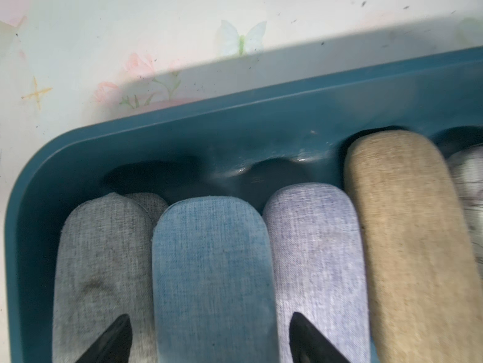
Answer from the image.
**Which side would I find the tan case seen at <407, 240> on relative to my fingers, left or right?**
right

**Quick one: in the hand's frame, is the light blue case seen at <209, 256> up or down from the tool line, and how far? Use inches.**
0.9 inches up

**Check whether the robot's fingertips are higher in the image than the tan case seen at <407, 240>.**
no

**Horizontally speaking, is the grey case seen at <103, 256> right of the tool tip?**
no

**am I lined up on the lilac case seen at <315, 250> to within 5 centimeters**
no

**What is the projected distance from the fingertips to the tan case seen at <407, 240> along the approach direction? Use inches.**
around 1.6 inches

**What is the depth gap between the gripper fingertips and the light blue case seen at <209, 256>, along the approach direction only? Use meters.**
around 0.011 meters

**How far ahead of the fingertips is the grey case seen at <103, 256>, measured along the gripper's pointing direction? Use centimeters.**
around 2.2 centimeters

